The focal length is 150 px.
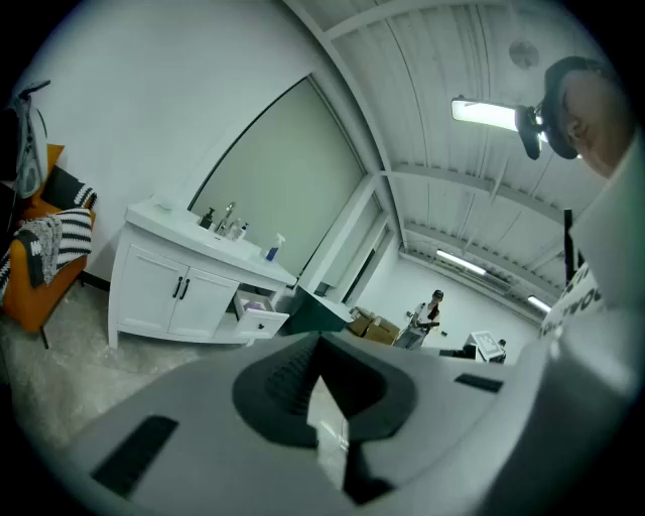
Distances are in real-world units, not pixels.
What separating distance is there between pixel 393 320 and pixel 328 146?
4.331 meters

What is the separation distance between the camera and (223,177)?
1.040 m

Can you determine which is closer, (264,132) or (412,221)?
(264,132)

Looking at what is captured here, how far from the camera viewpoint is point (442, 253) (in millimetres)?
2765

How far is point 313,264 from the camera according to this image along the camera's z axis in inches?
82.22

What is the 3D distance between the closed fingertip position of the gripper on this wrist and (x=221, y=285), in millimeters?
846

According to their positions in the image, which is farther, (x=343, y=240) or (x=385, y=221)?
(x=385, y=221)

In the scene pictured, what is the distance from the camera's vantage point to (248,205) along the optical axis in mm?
1286

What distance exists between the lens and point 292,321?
1599 millimetres

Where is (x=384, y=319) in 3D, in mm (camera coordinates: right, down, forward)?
(1339, 1284, 2890)

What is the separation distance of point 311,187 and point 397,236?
285.2cm

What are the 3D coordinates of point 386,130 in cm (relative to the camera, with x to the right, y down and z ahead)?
(87.6, -168.9, 155.6)

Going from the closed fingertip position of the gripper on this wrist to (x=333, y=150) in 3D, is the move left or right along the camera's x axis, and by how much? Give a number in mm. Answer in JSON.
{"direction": "right", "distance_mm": 152}

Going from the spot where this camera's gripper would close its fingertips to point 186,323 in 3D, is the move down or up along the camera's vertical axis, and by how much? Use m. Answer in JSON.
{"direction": "down", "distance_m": 0.315}

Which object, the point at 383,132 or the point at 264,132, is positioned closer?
the point at 264,132

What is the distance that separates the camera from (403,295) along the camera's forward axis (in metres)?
3.969

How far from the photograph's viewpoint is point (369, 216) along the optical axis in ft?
8.871

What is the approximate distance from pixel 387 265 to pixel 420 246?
3.693 feet

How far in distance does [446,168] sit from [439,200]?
65.9cm

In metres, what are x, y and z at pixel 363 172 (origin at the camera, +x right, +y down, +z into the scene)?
(0.674, -1.334, 2.133)

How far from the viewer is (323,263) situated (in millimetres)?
2052

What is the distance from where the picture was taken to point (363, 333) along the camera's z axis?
2984 millimetres

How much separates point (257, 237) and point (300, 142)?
3.550 ft

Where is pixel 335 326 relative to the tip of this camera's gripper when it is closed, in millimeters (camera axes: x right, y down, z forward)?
(139, 607, 1290)

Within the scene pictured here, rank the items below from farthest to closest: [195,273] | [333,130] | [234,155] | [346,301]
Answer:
[346,301] > [333,130] > [234,155] > [195,273]

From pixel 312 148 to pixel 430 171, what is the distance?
1607 millimetres

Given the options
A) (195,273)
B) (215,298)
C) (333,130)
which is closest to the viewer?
(195,273)
